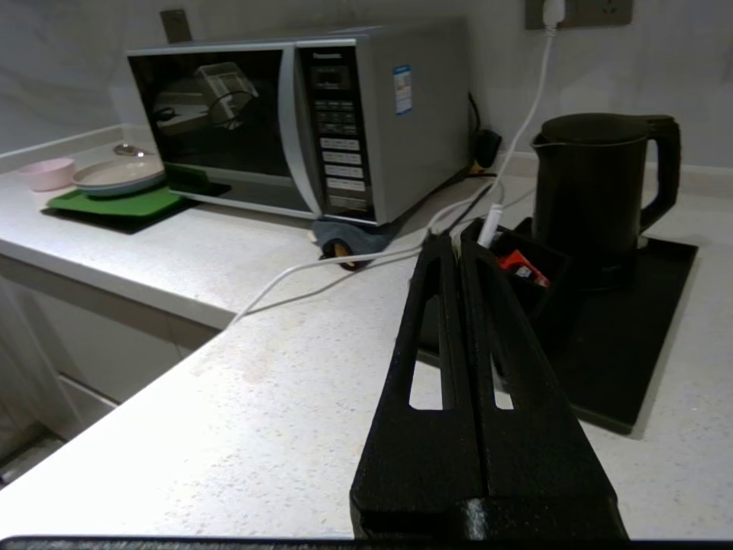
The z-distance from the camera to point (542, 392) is 8.4 cm.
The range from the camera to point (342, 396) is 48.4 cm.
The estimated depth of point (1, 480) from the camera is 125.6 cm.
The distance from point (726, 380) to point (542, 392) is 46.8 cm.
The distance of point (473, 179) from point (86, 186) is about 74.7 cm.
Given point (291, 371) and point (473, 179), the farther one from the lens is point (473, 179).
